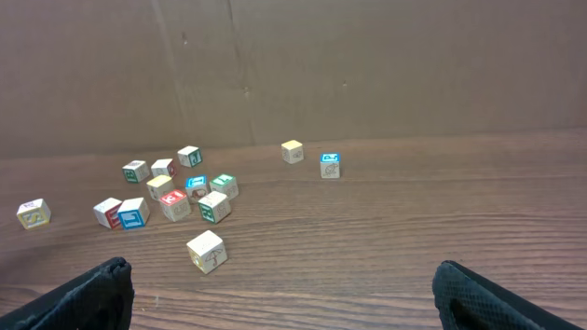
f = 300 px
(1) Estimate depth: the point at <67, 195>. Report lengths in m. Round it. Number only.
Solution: 0.54
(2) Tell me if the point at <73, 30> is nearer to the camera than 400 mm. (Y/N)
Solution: N.
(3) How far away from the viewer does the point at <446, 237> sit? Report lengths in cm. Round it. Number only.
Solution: 35
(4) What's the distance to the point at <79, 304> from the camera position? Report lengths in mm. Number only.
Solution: 67
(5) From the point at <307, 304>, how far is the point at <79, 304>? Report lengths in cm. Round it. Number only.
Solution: 25
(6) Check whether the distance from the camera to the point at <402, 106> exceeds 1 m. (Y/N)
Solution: N.
